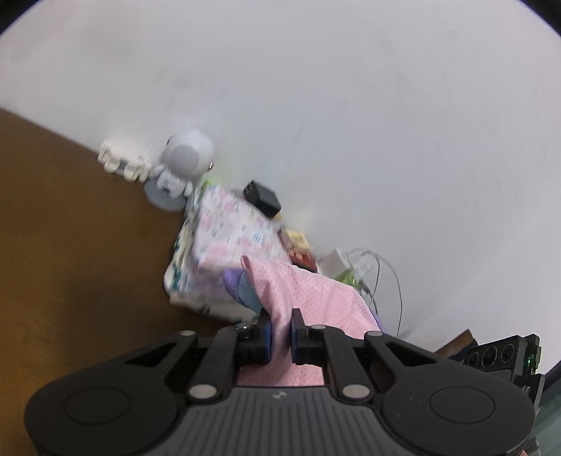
The estimated depth of pixel <311, 41> from the camera is 0.32m.
The camera depth at pixel <427, 74> is 0.36m.
Between pixel <304, 77> and pixel <111, 301>, the one closer to the camera is pixel <111, 301>.
The z-distance from the camera to pixel <303, 59> is 0.34m.
Of pixel <80, 306> and pixel <403, 143>, the one in front from the camera's view is pixel <80, 306>.
